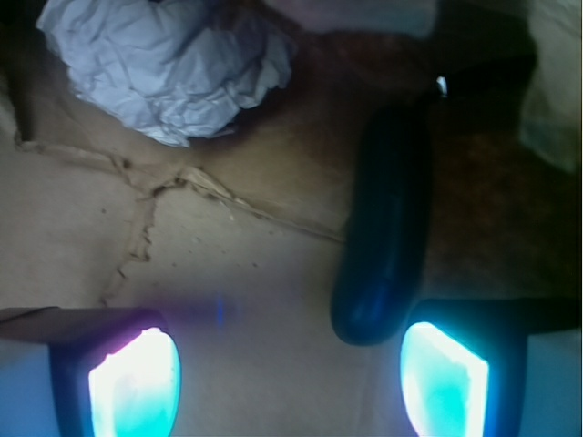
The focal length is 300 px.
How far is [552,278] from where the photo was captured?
0.119 m

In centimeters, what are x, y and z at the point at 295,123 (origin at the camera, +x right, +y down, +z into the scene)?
(0.7, -3.6, 10.9)

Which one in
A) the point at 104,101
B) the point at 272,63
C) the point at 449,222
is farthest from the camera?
the point at 449,222

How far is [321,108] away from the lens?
0.365ft

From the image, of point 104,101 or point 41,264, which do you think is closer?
point 104,101

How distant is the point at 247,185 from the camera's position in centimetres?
10.5

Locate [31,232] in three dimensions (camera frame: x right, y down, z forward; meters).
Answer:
(-0.081, 0.003, 0.094)

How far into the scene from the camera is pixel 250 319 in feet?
0.338

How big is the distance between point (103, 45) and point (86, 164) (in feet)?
0.159

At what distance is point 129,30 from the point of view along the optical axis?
0.200ft

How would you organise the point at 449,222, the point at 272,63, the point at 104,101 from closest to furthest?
1. the point at 104,101
2. the point at 272,63
3. the point at 449,222

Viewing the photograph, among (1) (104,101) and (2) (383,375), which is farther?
(2) (383,375)

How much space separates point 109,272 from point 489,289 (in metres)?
0.142

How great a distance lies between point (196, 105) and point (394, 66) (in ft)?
0.250

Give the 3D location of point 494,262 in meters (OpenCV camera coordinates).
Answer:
(0.088, 0.016, 0.116)

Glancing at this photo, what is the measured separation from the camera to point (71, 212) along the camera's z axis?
0.097 meters

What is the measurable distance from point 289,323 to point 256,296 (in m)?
0.015

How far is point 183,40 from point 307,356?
10.2cm

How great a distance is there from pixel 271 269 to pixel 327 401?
5.1 centimetres

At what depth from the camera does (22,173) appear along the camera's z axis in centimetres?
9.4

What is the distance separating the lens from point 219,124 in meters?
0.083

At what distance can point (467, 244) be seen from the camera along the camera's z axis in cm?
11.5

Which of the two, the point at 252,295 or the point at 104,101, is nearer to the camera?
the point at 104,101
